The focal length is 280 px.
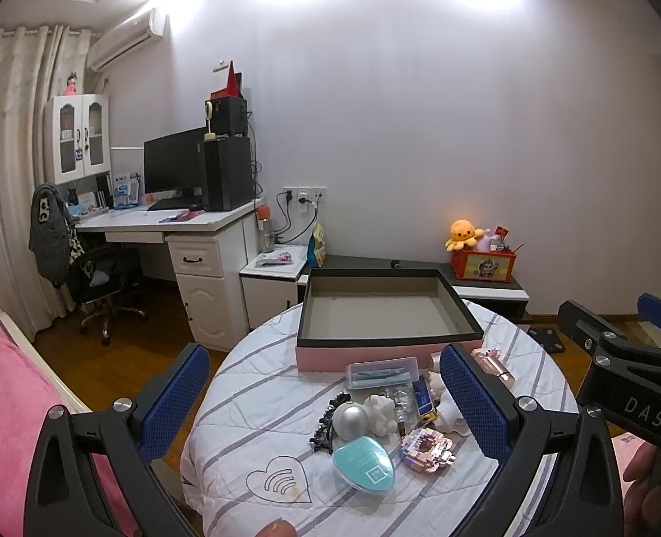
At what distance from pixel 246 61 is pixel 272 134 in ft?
1.683

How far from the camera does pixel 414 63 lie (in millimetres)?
1118

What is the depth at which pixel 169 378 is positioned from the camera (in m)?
0.077

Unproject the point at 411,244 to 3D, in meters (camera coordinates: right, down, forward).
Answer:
(0.453, -0.134, 1.515)

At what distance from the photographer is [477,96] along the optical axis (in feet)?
3.670

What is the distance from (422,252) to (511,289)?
21.60 inches

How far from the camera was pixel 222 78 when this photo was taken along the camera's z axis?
108.0 centimetres

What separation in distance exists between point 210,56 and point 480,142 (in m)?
1.684

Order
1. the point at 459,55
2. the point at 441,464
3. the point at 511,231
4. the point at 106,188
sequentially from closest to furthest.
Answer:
1. the point at 441,464
2. the point at 459,55
3. the point at 511,231
4. the point at 106,188

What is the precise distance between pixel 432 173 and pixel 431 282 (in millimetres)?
984

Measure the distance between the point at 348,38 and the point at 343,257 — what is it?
4.128 feet

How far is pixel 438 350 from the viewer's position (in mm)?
371

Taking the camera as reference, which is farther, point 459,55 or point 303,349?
point 459,55

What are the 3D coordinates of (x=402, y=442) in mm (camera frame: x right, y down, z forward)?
(82, 196, 262)

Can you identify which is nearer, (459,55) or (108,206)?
(459,55)

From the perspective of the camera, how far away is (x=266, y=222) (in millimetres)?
1501

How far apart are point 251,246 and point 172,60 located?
4.827 feet

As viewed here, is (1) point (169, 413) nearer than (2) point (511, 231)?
Yes

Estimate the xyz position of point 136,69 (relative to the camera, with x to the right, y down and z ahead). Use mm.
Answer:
(-1472, -1517, 1308)

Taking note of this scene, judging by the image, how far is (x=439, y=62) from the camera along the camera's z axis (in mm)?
1088

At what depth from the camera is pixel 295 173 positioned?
4.843 feet

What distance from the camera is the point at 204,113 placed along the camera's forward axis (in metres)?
1.404

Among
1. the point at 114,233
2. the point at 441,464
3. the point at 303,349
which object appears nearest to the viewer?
the point at 441,464
